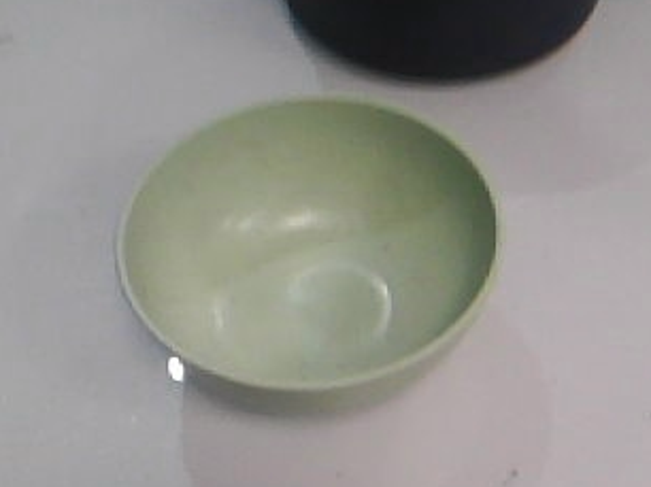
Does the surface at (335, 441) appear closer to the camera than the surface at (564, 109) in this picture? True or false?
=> True.
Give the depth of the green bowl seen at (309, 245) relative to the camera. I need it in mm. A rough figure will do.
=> Roughly 440 millimeters.
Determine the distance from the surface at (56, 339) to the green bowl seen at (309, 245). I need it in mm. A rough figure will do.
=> Roughly 107 millimeters.
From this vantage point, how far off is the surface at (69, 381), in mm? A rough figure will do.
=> Roughly 402 millimeters.
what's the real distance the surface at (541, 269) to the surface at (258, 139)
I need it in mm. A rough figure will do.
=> Roughly 126 millimeters.
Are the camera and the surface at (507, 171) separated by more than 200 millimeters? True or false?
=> True.
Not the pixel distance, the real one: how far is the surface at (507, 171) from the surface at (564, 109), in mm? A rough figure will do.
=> Roughly 47 millimeters.
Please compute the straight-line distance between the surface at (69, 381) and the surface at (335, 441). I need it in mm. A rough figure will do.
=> Roughly 104 millimeters.
